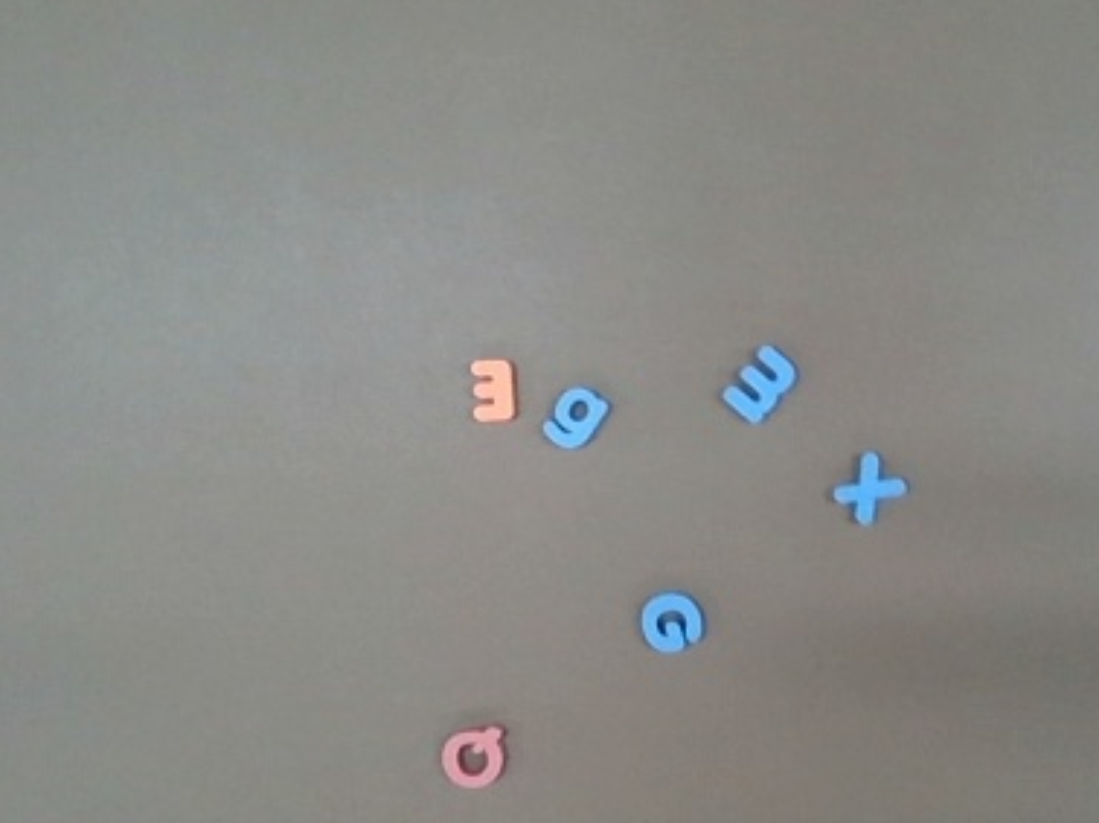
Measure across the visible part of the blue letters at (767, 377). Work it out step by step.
Real size ≈ 3.9 cm
Edge pixels: (737, 414), (785, 356)
Size in pixels = √((785 − 737)² + (414 − 356)²) = 75 px
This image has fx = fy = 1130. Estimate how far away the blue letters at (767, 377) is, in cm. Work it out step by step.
Depth = focal length × real size / size in pixels = 1130 × 3.9 / 75 = 58.8 cm
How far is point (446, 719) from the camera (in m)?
0.620
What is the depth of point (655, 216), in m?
0.588
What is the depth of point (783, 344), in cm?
59.5
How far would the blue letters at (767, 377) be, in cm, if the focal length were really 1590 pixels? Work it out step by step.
Depth = focal length × real size / size in pixels = 1590 × 3.9 / 75 = 82.7 cm
